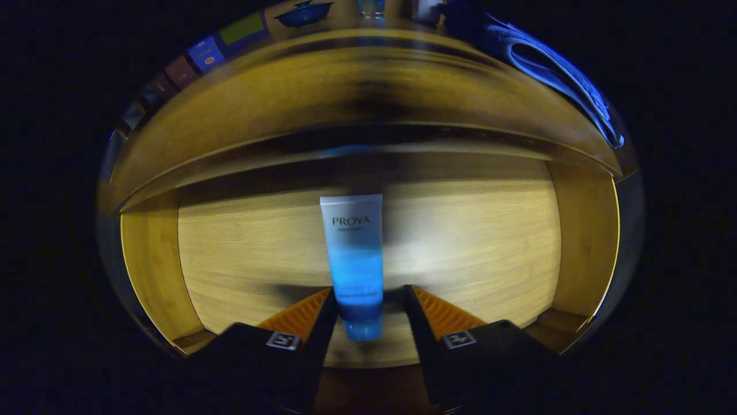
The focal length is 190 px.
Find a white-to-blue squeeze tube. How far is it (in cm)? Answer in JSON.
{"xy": [352, 241], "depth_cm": 10.7}
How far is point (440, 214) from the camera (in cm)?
15.1
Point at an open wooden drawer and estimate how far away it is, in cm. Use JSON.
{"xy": [242, 253], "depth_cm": 14.7}
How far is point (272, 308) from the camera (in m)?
0.142
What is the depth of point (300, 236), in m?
0.150
